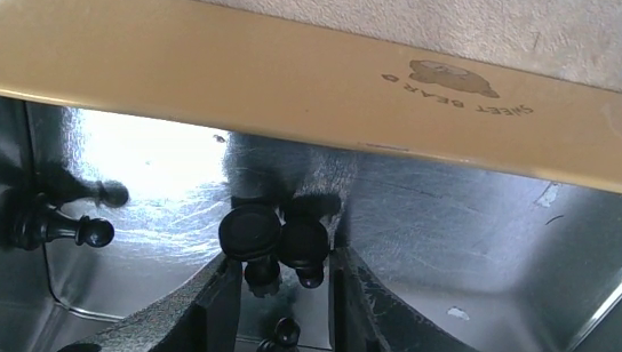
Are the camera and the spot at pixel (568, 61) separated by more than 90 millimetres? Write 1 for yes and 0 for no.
1
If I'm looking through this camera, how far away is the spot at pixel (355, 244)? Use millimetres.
About 150 millimetres.
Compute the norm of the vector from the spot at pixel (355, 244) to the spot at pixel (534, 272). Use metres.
About 0.061 metres.
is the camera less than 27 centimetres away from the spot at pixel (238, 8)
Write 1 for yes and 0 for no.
1
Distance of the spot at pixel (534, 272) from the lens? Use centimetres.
About 15.9 centimetres.
